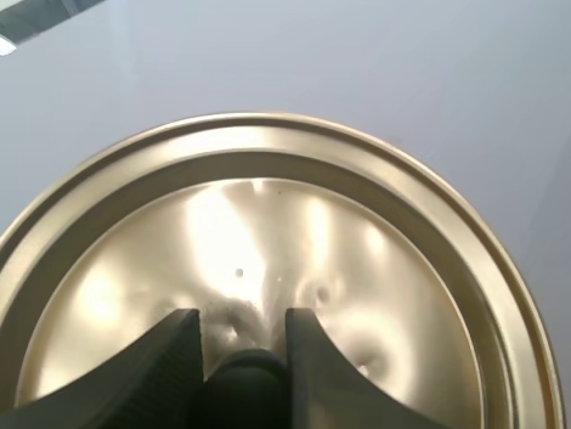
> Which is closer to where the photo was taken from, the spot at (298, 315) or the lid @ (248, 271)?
The closer one is the spot at (298, 315).
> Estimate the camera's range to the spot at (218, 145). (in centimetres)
Somewhere near 14.6 cm.
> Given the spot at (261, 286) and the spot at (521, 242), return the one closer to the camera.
the spot at (261, 286)
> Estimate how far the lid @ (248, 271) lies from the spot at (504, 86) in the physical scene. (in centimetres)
Best guess: 47.8 cm.
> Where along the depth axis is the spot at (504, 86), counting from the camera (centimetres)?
I'd estimate 51.8 cm.
